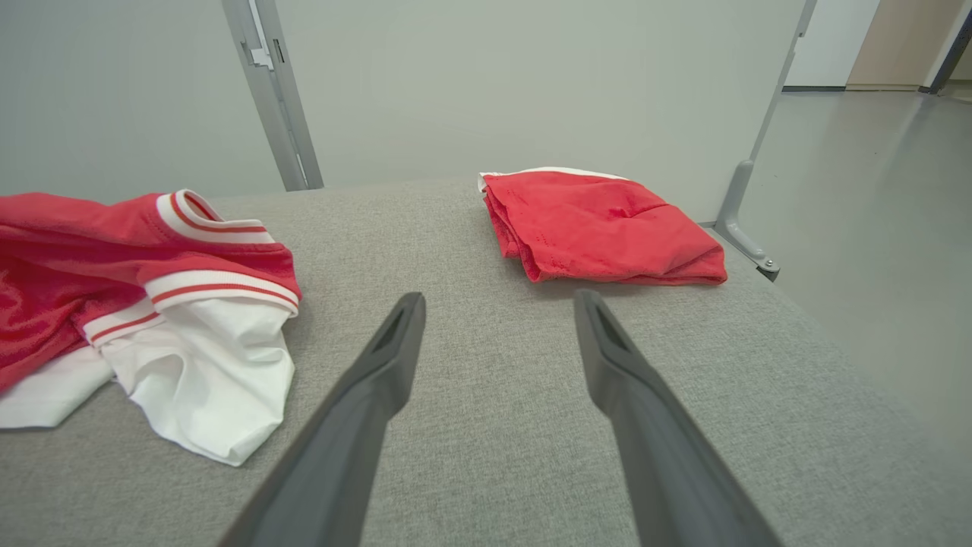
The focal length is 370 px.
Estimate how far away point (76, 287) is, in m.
0.210
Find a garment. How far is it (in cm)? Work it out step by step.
Location: (149, 282)
Opposite edges: (150, 195), (150, 425)
Size in pixels = 425 − 195 = 230 px
Actual size ≈ 12.0 cm
Depth = focal length × actual size / size in pixels = 370 × 12.0 / 230 = 19.3 cm
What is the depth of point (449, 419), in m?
0.197
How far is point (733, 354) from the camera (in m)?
0.239
